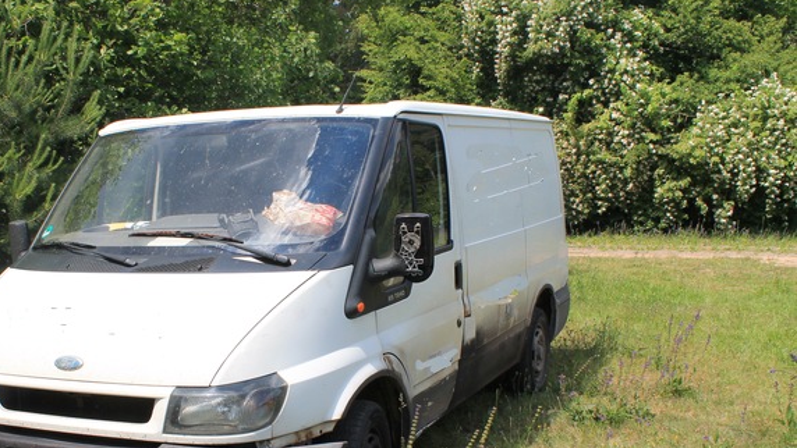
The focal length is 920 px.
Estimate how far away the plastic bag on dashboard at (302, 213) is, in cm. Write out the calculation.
Endpoints: (265, 207), (332, 230)
True size ≈ 33.1 cm
Size in the image = √((332 − 265)² + (230 − 207)²) = 71 px
Distance from the camera = focal length × true size ÷ size in the image = 920 × 33.1 ÷ 71 = 428.9 cm
